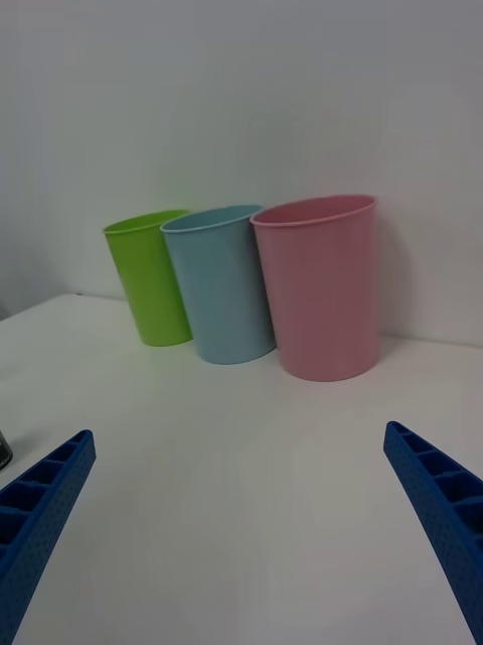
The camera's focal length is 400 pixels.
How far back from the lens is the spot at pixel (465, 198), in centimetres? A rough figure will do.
45 centimetres
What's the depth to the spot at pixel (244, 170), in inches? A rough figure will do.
24 inches
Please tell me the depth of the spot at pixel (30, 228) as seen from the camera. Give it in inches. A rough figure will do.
42 inches
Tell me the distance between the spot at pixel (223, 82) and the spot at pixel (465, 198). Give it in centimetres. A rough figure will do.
36 centimetres
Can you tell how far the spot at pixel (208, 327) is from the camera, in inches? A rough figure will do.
24 inches
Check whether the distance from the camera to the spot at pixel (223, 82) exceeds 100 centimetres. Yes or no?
no
